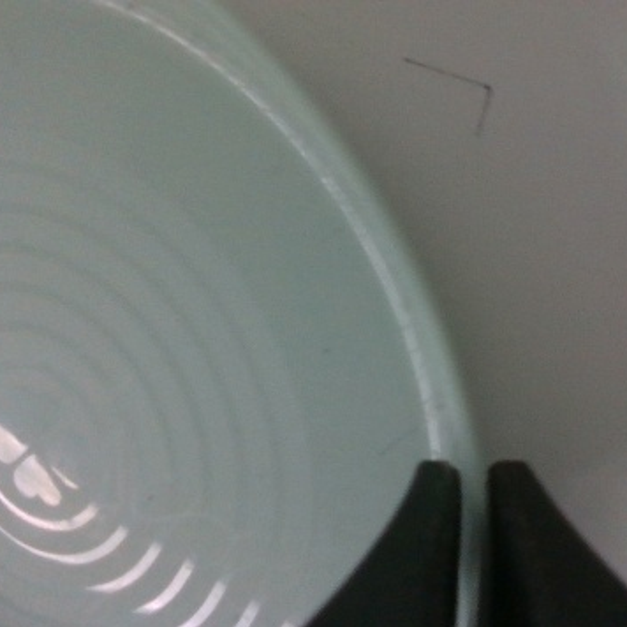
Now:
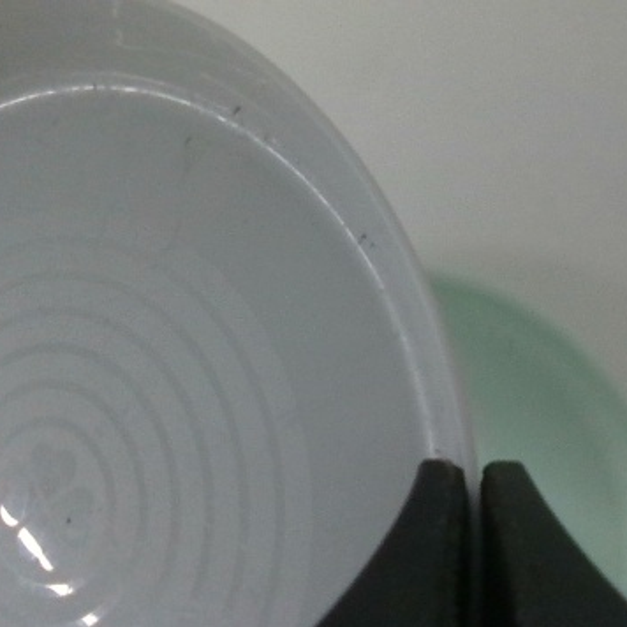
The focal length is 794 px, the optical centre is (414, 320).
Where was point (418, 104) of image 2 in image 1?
out of view
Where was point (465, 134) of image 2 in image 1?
out of view
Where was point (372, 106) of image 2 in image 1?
out of view
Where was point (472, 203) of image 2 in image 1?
out of view
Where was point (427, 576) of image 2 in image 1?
on the gripper
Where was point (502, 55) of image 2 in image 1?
out of view
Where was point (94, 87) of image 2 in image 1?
out of view
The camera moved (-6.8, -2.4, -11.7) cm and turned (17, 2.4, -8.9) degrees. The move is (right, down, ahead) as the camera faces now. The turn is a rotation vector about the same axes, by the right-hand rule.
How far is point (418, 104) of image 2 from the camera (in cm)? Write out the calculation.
Match in image 1: out of view, so can't triangulate
Estimated depth ≈ 27.5 cm
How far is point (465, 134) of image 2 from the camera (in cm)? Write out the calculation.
Match in image 1: out of view, so can't triangulate
Estimated depth ≈ 26.9 cm
